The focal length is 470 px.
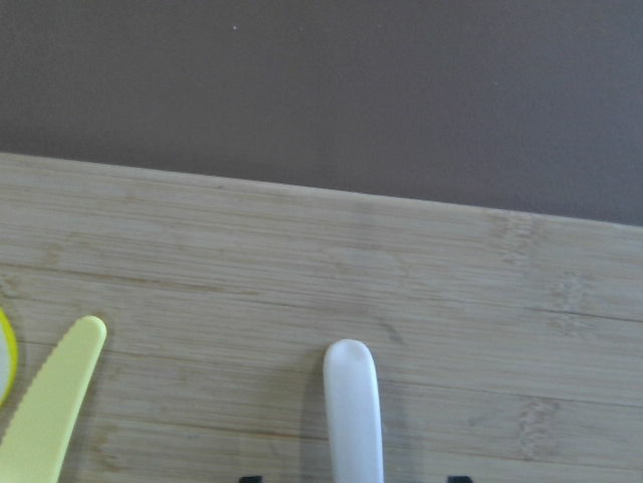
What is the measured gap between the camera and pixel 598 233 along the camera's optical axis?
163mm

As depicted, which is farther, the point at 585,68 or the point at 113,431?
the point at 585,68

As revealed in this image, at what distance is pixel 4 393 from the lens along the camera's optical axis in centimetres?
15.0

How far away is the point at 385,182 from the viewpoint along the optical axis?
176 millimetres

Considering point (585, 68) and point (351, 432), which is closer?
point (351, 432)

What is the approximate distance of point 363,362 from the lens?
5.92 inches

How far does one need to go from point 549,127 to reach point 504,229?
1.92 inches

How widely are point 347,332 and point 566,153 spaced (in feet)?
0.355

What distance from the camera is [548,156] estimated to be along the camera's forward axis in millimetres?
178

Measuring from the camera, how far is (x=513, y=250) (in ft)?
0.532

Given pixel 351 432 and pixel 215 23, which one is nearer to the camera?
pixel 351 432

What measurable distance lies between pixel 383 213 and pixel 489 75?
7.1cm

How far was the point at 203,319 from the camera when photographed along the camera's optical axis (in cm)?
15.7

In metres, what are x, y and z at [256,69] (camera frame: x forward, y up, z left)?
(0.175, 0.065, 0.024)

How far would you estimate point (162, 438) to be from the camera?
0.509 ft

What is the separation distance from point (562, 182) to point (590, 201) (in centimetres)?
1.3

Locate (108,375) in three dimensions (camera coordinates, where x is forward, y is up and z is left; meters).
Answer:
(0.155, -0.044, 0.071)

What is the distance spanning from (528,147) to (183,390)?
153 millimetres

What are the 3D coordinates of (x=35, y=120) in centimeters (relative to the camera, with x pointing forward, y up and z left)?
(17.2, 4.6, 10.6)

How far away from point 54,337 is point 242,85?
0.110 m

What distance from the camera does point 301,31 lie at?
17.6cm
